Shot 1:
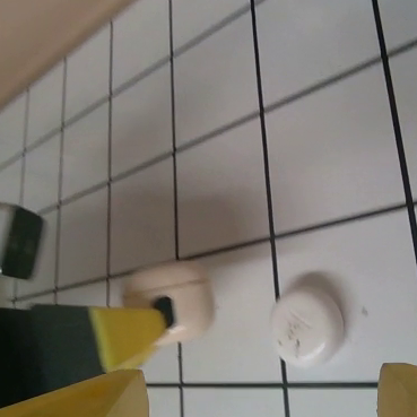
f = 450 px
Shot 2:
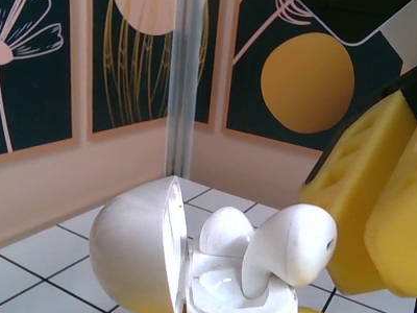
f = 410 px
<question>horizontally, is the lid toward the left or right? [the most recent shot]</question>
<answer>left</answer>
